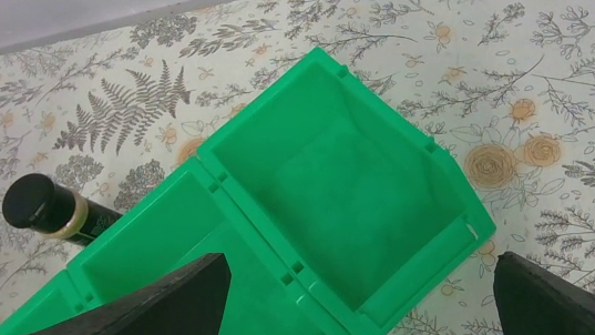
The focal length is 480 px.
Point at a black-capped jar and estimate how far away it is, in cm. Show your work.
Pixel: (44, 209)
Opposite edges: (47, 236), (71, 190)
Apparent size = sqrt((71 - 47)**2 + (236 - 190)**2) = 52 px
Actual size ~ 3.8 cm
Distance from the camera = focal length * actual size / apparent size = 480 * 3.8 / 52 = 35.1 cm
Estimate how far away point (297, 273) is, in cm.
29.5
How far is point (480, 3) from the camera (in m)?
0.432
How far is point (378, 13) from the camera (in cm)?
45.5
